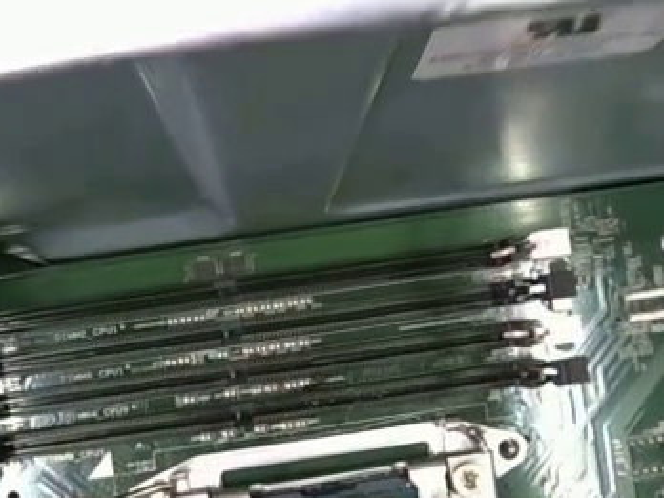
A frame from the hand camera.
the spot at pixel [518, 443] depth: 192 millimeters
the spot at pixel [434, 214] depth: 197 millimeters
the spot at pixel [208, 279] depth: 190 millimeters
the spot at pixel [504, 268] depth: 194 millimeters
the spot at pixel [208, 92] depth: 93 millimeters
